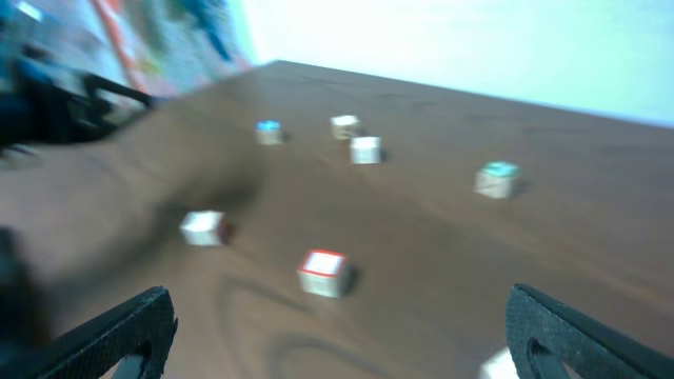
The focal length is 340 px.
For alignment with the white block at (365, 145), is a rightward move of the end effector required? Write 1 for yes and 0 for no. 1
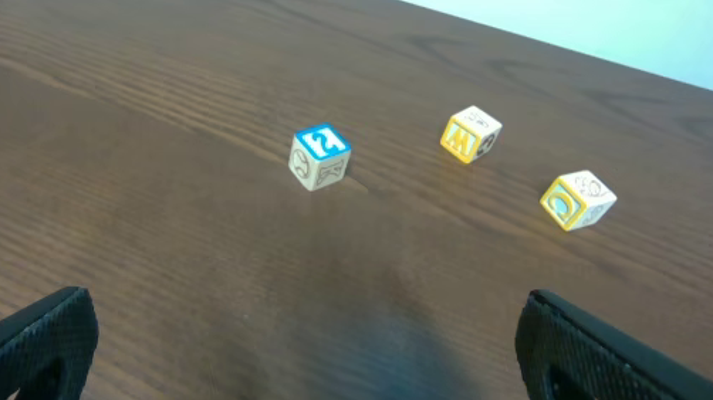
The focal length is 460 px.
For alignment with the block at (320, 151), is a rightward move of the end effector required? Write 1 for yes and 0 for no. 1
